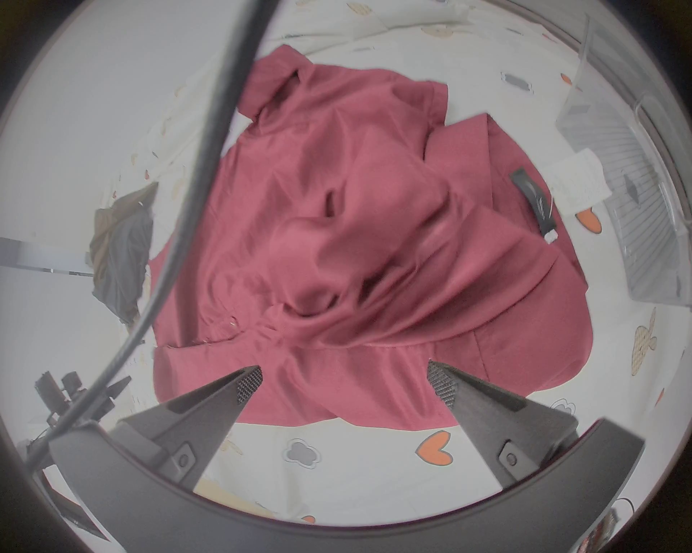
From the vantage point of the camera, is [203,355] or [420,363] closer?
[420,363]

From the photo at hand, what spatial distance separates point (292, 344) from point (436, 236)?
5.24 inches

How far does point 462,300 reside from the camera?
0.355 ft

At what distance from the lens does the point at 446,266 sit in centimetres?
11.1

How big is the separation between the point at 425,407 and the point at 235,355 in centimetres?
19.0

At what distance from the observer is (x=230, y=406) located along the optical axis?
6.1 cm

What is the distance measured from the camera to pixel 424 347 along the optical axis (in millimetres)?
113

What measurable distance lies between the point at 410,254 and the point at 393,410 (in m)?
0.112

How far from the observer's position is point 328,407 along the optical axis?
131 mm

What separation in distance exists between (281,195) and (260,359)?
0.515 ft

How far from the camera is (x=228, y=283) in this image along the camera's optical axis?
193 mm

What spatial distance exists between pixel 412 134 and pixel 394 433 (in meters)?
0.252

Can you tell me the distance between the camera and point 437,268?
112 millimetres

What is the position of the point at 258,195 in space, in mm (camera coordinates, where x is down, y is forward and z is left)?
(-85, 174, 90)

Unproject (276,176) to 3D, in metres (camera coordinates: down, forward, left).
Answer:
(-0.098, 0.163, 0.067)

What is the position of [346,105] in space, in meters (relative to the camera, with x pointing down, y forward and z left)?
(-0.145, 0.123, -0.001)

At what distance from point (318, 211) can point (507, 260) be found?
14.4cm

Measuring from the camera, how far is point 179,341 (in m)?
0.213

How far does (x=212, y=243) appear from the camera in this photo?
22.0 centimetres

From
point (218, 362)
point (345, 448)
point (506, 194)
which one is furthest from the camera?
point (218, 362)

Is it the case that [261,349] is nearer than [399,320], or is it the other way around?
[399,320]

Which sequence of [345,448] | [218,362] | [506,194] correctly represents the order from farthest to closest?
[218,362] > [345,448] > [506,194]

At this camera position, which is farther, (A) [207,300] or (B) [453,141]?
(A) [207,300]
